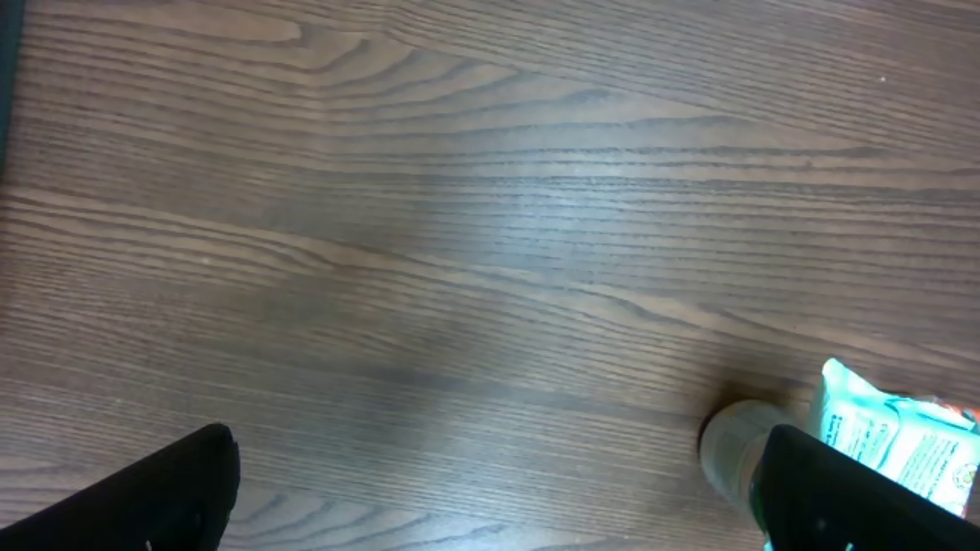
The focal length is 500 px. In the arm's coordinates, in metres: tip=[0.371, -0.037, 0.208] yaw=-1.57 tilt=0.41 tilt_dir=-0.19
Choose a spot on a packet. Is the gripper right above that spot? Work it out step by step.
Packet: at (910, 436)
Where the gripper would land: (460, 311)
Offset right in the picture ≈ 0.195 m
Offset up in the picture ≈ -0.041 m
Picture right, in the arm's axes = (cos(yaw), sin(yaw)) = (cos(-1.57), sin(-1.57)) = (0.001, -1.000)
Picture up, in the arm's axes = (-sin(yaw), cos(yaw)) = (1.000, 0.001)
Move = offset right × picture right + offset up × picture up = 0.195 × (0.001, -1.000) + (-0.041) × (1.000, 0.001) = (-0.041, -0.195) m
New position = tip + move = (0.371, -0.037) + (-0.041, -0.195) = (0.330, -0.232) m
Length of the move = √((-0.041)² + (-0.195)²) = 0.199 m
Lined up (within 0.02 m)? 0.199 ≥ 0.02, so no
